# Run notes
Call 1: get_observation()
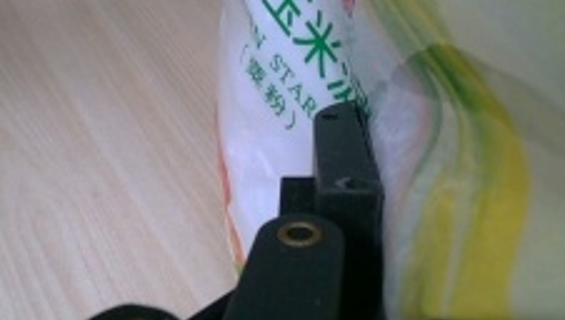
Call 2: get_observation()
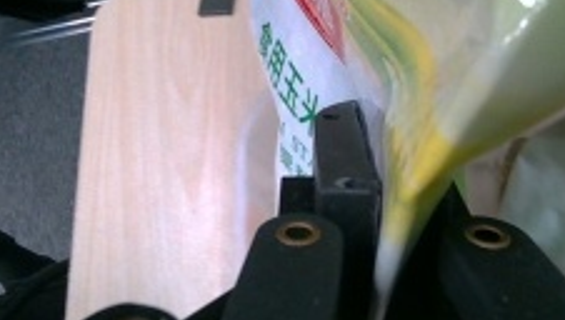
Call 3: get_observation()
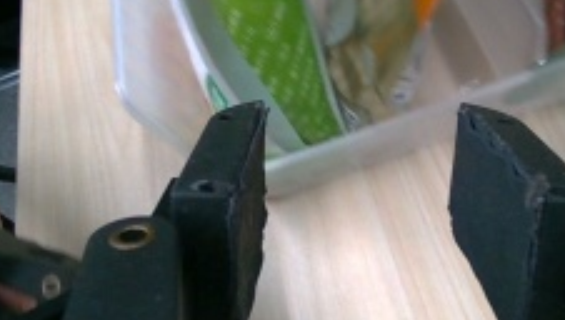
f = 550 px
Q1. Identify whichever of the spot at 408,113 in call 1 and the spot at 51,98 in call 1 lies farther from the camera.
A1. the spot at 51,98 in call 1

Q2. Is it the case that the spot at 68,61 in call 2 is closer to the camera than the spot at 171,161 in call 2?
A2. nope

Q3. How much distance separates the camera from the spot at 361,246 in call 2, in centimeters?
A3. ~8.1 cm

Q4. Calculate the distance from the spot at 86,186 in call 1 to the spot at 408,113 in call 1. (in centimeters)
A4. ~18.2 cm

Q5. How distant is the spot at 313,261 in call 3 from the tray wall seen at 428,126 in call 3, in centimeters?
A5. ~7.8 cm

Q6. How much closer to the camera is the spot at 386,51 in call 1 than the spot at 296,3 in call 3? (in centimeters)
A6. 10.7 cm

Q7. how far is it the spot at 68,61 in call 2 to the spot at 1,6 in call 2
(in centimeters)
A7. ~18.7 cm

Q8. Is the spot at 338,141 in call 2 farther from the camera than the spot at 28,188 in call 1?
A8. nope

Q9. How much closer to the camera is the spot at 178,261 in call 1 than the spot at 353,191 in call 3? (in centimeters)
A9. 3.7 cm

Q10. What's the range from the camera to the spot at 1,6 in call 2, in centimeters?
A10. ~115.3 cm

